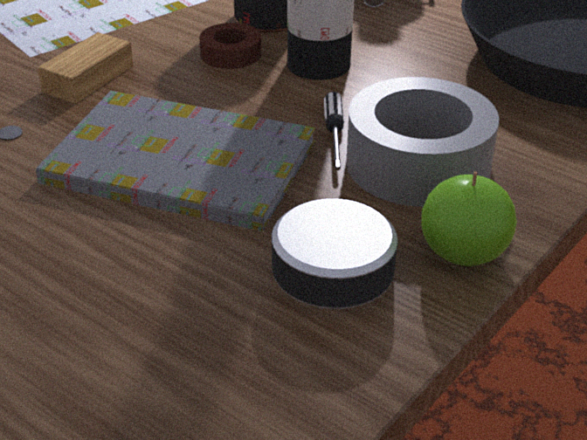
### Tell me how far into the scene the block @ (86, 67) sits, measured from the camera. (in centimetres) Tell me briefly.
The block @ (86, 67) lies at roughly 86.1 centimetres from the camera.

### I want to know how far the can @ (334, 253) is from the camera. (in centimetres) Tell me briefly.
The can @ (334, 253) sits 64.2 centimetres from the camera.

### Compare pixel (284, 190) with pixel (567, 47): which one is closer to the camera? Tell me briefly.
Of pixel (284, 190) and pixel (567, 47), the lower depth value goes to pixel (284, 190).

